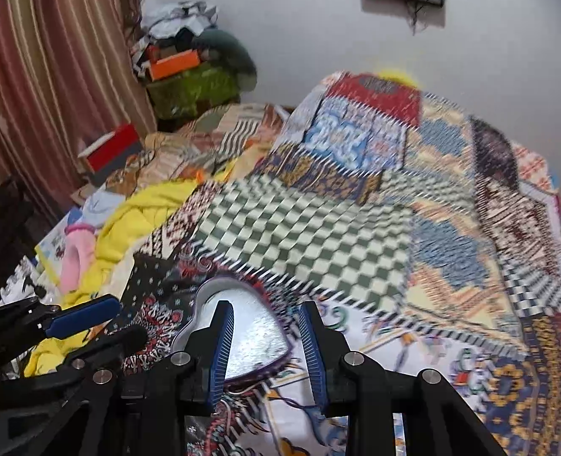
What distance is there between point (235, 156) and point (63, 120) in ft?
4.082

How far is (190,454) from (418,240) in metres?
0.317

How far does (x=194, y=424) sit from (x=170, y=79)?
5.165ft

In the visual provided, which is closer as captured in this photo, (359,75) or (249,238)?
(249,238)

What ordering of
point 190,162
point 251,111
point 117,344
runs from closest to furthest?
point 117,344 < point 190,162 < point 251,111

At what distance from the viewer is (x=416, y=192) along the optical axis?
0.386 m

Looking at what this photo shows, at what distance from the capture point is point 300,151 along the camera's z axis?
0.497m

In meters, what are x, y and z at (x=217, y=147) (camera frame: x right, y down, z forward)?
(-0.224, -0.292, 0.895)

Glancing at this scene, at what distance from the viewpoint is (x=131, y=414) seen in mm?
56

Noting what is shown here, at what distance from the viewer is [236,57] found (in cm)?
131.6

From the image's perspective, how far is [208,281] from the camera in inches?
9.11

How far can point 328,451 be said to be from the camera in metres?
0.150

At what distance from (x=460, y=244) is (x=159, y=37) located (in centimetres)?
165.7

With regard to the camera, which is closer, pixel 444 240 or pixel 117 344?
pixel 117 344

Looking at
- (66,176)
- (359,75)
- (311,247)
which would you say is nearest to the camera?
(311,247)

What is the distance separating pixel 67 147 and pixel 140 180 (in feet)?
3.378

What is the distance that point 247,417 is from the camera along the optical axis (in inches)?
6.84

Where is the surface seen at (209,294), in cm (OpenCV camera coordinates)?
(-6.7, 6.3, 23.6)

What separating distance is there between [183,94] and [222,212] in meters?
1.317

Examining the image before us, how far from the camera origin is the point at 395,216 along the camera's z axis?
1.058 ft

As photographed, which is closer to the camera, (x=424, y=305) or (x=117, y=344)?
(x=117, y=344)

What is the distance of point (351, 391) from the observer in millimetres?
65

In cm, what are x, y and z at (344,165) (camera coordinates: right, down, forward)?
(12.5, -12.1, 48.9)
